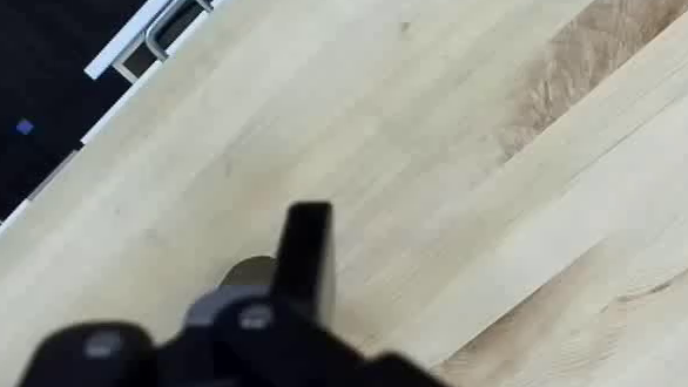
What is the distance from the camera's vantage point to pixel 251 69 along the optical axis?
0.53 meters

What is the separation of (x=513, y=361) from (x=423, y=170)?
0.16 metres

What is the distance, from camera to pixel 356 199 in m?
0.56

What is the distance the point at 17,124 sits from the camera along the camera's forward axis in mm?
1541

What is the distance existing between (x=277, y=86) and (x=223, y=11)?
5.6cm

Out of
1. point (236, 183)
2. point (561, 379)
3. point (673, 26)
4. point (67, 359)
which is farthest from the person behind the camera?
point (561, 379)

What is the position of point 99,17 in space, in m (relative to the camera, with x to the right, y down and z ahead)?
(-0.402, -0.293, 1.443)

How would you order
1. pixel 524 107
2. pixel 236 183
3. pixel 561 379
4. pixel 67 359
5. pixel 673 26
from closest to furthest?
pixel 67 359 → pixel 673 26 → pixel 524 107 → pixel 236 183 → pixel 561 379

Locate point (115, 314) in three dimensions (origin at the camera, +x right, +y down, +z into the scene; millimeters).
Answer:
(-158, 84, 622)

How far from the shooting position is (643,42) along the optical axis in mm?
497

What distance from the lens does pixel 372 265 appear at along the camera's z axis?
58.5 cm

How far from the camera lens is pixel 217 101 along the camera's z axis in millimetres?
541

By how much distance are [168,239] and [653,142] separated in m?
0.32

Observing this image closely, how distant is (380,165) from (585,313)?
177mm

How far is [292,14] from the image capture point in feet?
1.68

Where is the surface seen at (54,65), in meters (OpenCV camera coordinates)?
(-0.486, -0.219, 1.487)

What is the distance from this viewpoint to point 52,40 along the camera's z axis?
146.7 cm

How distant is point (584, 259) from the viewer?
0.57m

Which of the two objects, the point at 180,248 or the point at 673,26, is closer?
the point at 673,26

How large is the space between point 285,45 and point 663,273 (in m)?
0.29

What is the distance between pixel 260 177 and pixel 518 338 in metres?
0.21

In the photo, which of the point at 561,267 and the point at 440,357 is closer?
the point at 561,267
